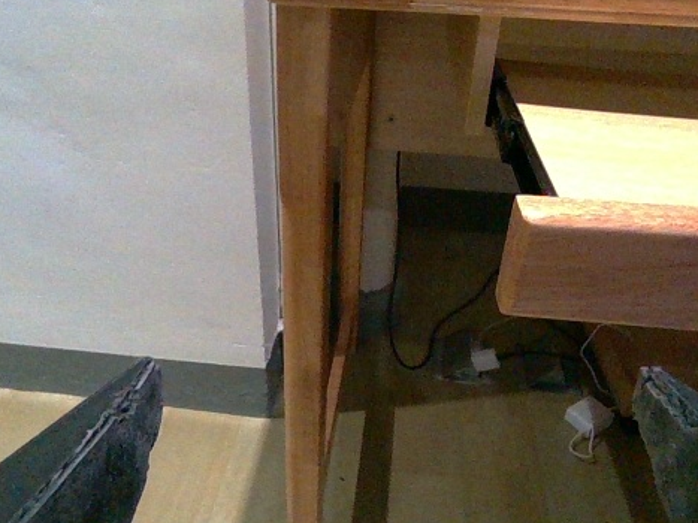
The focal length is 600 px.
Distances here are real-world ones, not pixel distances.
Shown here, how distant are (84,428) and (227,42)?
0.692 metres

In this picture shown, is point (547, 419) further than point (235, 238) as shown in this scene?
Yes

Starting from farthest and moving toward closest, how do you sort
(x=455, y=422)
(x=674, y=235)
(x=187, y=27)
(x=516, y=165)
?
(x=455, y=422) > (x=187, y=27) > (x=516, y=165) > (x=674, y=235)

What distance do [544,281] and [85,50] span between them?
0.677 metres

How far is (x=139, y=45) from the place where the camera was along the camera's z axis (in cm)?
71.0

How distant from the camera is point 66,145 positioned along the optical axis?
30.89 inches

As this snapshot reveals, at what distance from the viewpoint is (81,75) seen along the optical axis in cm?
73.3

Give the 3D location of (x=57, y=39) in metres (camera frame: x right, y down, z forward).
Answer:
(-0.352, -0.268, 0.713)

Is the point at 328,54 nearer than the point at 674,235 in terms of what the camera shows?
No

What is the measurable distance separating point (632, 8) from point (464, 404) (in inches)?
31.62

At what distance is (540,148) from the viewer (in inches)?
12.81

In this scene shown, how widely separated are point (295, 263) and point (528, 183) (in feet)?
0.756

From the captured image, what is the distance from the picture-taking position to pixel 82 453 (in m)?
0.075

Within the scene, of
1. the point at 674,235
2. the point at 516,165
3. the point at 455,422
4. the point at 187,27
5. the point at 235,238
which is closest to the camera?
the point at 674,235

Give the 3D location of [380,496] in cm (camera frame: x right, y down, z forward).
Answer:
(4.6, 34.8, 88.2)

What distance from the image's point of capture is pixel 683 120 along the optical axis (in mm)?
381

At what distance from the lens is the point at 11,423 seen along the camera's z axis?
0.967 metres

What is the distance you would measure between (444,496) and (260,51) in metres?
0.674

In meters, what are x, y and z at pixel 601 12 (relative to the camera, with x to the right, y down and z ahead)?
(0.153, -0.150, 0.359)

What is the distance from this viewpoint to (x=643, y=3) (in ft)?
1.150

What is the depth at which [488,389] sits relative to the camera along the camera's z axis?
3.541ft

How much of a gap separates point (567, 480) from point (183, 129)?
2.510ft

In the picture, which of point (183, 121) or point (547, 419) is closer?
point (183, 121)
